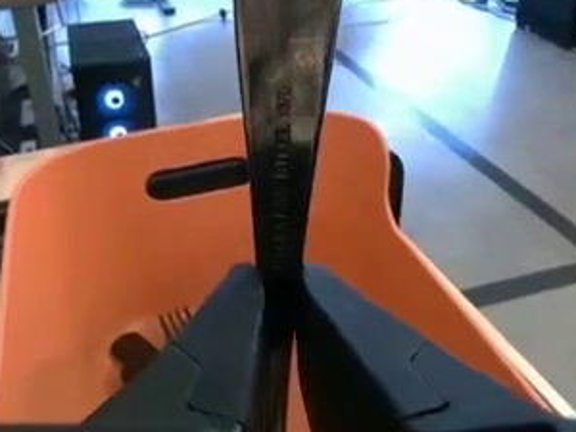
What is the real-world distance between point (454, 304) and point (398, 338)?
0.213 meters

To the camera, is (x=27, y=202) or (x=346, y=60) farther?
(x=346, y=60)

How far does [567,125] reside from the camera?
2.526 metres

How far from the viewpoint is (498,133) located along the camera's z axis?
97.40 inches

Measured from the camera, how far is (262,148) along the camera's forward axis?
9.3cm

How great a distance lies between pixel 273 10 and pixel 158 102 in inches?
111.35

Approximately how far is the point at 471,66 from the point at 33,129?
6.773 feet

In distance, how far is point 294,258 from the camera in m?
0.100

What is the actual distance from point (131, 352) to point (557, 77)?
9.745ft

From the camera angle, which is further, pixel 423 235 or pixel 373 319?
pixel 423 235

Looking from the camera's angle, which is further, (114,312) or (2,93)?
(2,93)

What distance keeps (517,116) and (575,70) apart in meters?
0.630

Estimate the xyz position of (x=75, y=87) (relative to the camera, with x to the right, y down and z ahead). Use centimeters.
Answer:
(-63.1, -38.2, 179.9)

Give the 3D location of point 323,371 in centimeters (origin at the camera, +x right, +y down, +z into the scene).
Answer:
(0.5, 2.1, 8.8)

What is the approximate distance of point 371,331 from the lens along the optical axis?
81 millimetres

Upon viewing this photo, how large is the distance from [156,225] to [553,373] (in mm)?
1347

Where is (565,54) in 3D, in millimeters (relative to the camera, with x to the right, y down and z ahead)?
(1356, -796, 3171)

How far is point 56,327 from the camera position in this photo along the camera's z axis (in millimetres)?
276

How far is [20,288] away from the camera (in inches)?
9.19

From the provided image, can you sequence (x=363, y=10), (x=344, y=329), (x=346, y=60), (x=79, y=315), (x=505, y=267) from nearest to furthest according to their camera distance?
(x=344, y=329) < (x=79, y=315) < (x=505, y=267) < (x=346, y=60) < (x=363, y=10)

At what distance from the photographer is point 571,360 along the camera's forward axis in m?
1.503

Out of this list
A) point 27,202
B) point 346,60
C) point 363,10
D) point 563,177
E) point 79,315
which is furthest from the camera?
point 363,10

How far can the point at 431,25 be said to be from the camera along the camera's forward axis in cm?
359.2
